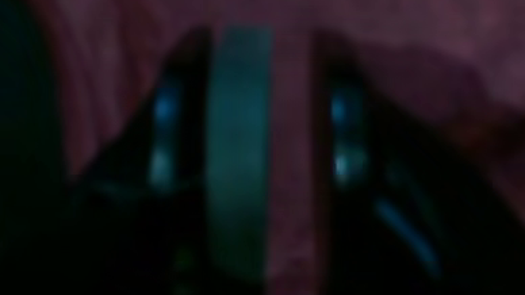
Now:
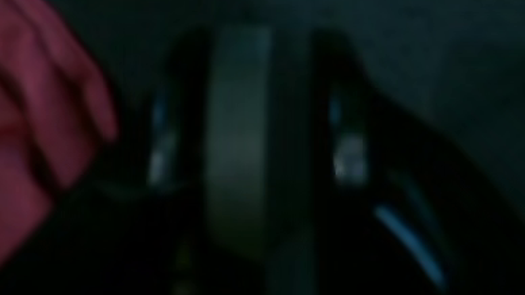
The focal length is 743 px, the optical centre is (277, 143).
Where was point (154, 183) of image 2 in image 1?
on the gripper
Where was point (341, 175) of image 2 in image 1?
on the gripper
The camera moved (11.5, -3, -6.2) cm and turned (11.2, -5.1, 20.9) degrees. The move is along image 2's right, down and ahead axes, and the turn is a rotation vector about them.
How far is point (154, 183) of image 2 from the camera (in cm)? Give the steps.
Match in image 1: it moves with the camera, so can't triangulate
Depth by eye ≈ 7.9 cm
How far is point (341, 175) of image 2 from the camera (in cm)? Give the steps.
Match in image 1: it moves with the camera, so can't triangulate
Depth by eye ≈ 8.1 cm
